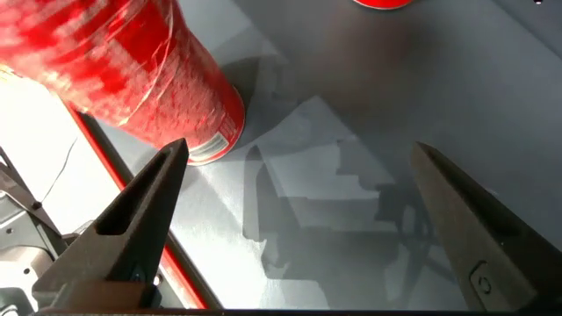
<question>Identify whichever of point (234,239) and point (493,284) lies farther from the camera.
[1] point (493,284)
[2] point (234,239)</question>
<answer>2</answer>
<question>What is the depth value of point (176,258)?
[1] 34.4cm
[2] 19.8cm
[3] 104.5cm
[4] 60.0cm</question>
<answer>2</answer>
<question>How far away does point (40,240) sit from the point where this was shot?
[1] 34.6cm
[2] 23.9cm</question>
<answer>1</answer>
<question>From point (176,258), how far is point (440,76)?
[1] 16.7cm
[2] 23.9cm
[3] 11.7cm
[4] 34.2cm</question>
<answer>2</answer>
